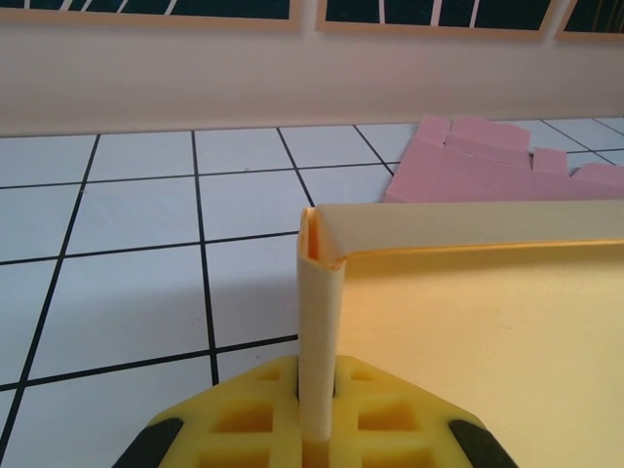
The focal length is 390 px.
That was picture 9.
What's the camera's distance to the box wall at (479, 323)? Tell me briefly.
Its depth is about 110 millimetres.
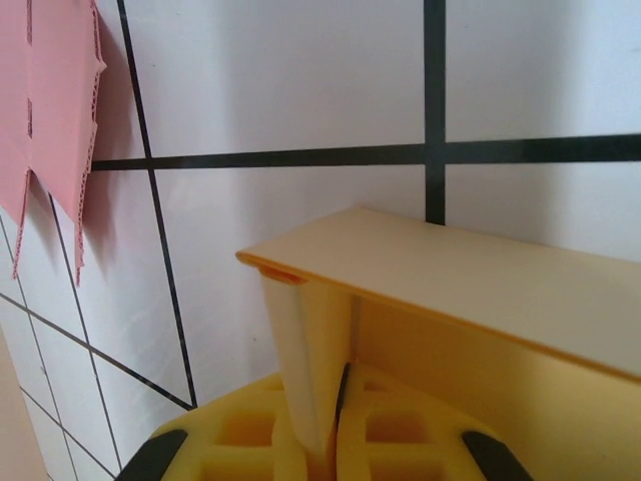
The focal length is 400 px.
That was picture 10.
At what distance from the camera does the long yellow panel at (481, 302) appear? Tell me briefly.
About 48 millimetres from the camera.
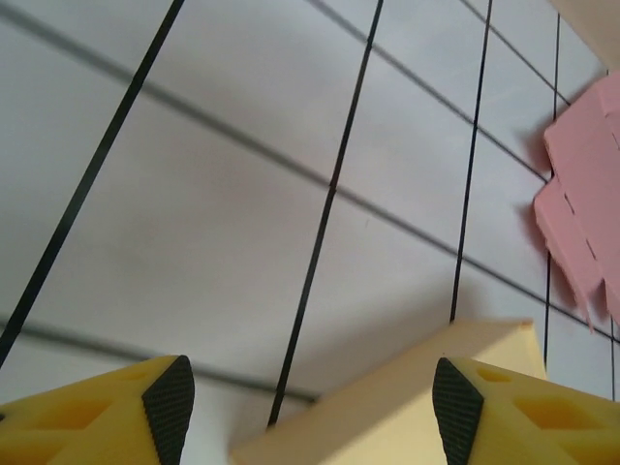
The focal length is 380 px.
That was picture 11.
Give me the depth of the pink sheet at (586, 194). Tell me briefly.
340 millimetres, roughly.
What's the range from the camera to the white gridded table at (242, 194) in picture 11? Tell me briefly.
Looks like 170 millimetres.
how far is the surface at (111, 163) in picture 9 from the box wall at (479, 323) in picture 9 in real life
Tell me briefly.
Around 375 millimetres, point to point.
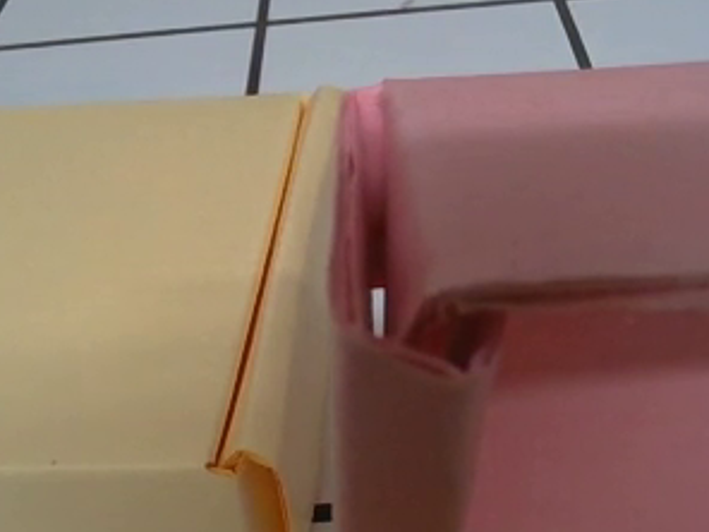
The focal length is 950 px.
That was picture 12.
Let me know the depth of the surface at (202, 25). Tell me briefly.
The camera is 328 millimetres from the surface at (202, 25).
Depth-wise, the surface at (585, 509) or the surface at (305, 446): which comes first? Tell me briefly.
Pretty sure it's the surface at (585, 509).
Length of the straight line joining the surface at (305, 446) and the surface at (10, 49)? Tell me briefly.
My estimate is 230 millimetres.
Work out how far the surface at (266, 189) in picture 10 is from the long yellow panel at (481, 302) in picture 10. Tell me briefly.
About 68 millimetres, straight-line.
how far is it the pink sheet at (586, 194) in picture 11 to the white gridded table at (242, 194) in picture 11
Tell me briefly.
roughly 327 millimetres
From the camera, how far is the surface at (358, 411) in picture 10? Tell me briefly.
70 millimetres from the camera.
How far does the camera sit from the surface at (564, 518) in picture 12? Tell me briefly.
114 millimetres, roughly.
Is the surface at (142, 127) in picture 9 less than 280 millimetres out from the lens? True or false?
false
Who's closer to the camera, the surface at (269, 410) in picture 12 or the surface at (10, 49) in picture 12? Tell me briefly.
the surface at (269, 410) in picture 12
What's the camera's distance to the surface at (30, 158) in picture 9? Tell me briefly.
Its depth is about 372 millimetres.
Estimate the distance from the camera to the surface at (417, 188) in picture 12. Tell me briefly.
57 millimetres.
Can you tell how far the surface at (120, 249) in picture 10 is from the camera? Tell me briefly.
165 millimetres from the camera.
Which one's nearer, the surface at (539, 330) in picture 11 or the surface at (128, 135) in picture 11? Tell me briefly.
The surface at (128, 135) in picture 11, I think.
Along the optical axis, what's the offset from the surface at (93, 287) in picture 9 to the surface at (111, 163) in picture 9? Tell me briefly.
119 millimetres farther.
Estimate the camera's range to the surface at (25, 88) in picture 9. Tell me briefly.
About 410 millimetres.
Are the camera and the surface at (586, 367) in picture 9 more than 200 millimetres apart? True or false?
false
